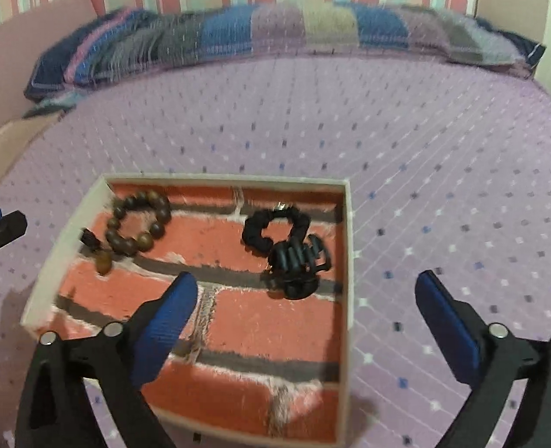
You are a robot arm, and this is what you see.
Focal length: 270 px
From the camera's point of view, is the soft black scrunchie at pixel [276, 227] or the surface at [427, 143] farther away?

The surface at [427, 143], it's more distant.

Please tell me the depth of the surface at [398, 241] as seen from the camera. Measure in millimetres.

The surface at [398, 241] sits about 255mm away.

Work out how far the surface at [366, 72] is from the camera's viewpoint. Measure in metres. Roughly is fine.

About 0.56m.

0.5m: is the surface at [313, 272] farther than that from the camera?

no

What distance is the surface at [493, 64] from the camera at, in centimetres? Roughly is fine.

Maybe 60cm.

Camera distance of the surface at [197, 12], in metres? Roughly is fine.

I'd say 0.99m.

